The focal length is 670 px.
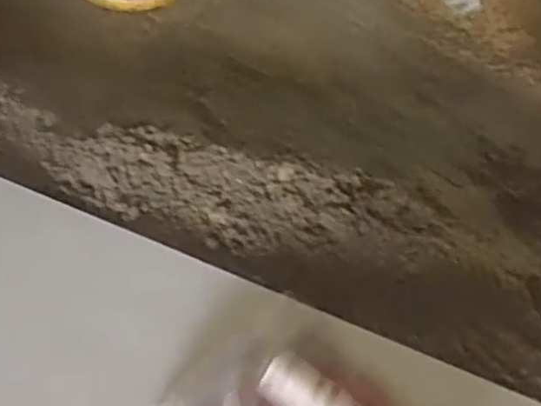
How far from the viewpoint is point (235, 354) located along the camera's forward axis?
605 mm

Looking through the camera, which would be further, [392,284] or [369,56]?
[369,56]

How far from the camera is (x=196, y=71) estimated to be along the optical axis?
1.02 m

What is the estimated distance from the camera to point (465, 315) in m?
0.72

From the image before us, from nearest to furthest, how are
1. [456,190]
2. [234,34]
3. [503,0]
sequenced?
1. [456,190]
2. [234,34]
3. [503,0]

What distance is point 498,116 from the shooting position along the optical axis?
1064mm

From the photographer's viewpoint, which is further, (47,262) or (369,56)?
(369,56)

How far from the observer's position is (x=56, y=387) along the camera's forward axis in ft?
1.85

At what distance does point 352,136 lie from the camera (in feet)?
3.31

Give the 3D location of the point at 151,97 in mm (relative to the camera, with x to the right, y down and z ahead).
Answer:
(-176, -155, 972)

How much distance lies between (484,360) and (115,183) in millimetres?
418

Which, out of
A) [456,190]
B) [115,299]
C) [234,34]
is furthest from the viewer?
[234,34]

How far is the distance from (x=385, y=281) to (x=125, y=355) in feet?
0.92

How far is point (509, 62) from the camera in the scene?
1.16m

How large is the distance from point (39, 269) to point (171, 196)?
0.18 metres

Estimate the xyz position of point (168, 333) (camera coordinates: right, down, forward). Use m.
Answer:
(-0.094, 0.119, 0.613)

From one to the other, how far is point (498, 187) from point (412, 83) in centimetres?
22.7

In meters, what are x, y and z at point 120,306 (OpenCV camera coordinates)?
(-0.139, 0.096, 0.615)

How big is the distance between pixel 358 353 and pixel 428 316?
0.13 m

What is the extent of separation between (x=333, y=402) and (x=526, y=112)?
692mm

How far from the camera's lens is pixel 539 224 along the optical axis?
0.93 metres

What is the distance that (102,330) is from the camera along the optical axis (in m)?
0.60

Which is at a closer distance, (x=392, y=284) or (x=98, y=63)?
(x=392, y=284)
